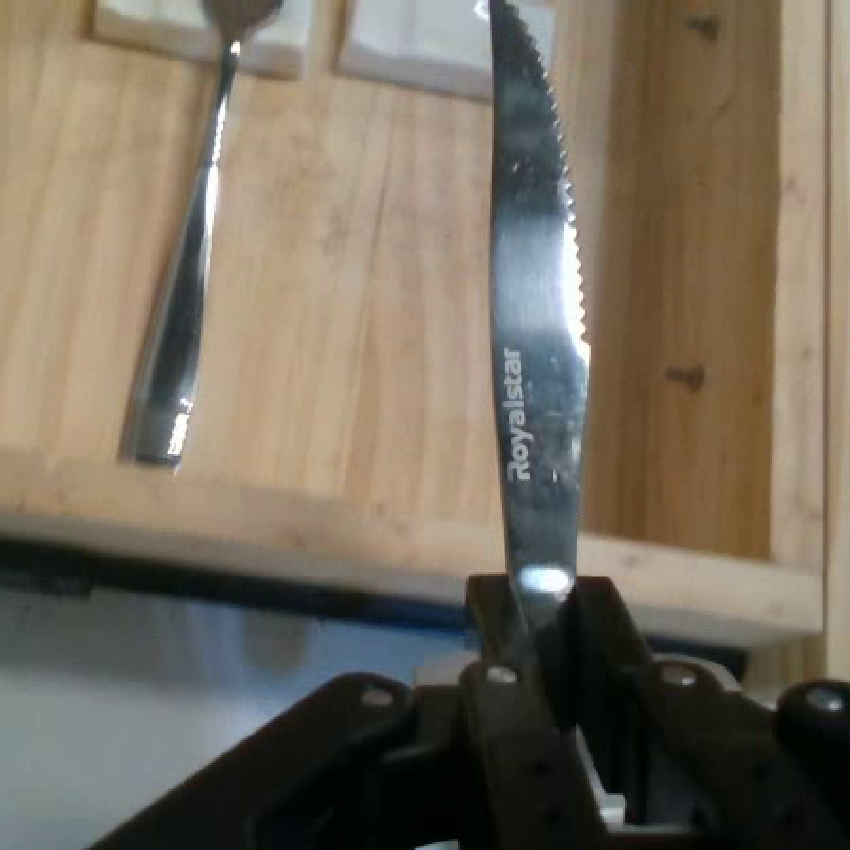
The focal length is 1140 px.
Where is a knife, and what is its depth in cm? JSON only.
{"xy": [542, 351], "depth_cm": 18.0}
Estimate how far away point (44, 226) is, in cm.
38.6
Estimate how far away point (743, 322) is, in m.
0.329
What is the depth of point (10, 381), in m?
0.370
